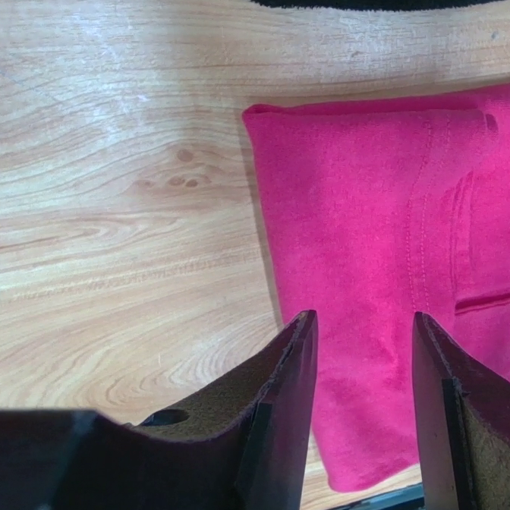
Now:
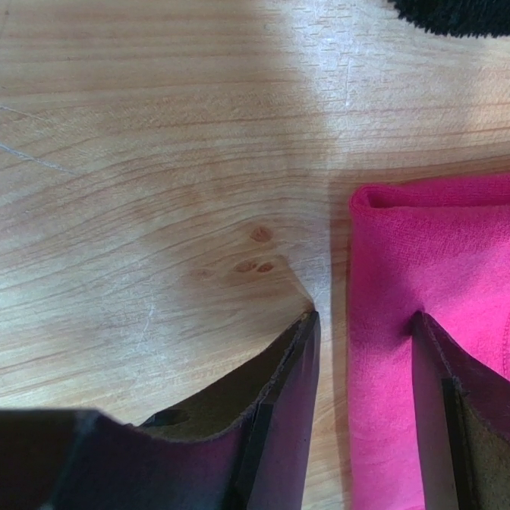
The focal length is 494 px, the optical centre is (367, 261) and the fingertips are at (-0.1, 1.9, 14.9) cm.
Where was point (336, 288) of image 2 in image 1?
[252, 208]
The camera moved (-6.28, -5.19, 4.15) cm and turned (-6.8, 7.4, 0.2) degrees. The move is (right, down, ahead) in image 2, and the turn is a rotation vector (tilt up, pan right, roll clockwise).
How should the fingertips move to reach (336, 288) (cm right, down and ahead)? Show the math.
In image 1: (252, 208)
Lens distortion: small
With the camera's turn undone = (252, 208) rotated by (6.8, -7.4, -0.2) degrees = (179, 145)
Parallax in x = 179 − 336 = -157 px
Pixels from centre = 179 − 367 = -188 px
Depth = (focal length × move right − pixels from centre × move ahead) / parallax = (494 × (-6.28) − (-188) × 4.15) / (-157) = (-3102.32 − (-780.2)) / (-157) = -2322.12 / (-157) = 14.8 cm
Right of the camera = (x − centre x) × depth / focal length = (336 − 367) × 14.8 / 494 = -0.9 cm
Down from the camera = (y − centre y) × depth / focal length = (288 − 261) × 14.8 / 494 = 0.8 cm
From the fingertips = (right, down, depth) − fingertips = (-0.9, 0.8, 14.8) − (-0.1, 1.9, 14.9) = (-0.8, -1.1, -0.1) cm
Between the fingers? maybe
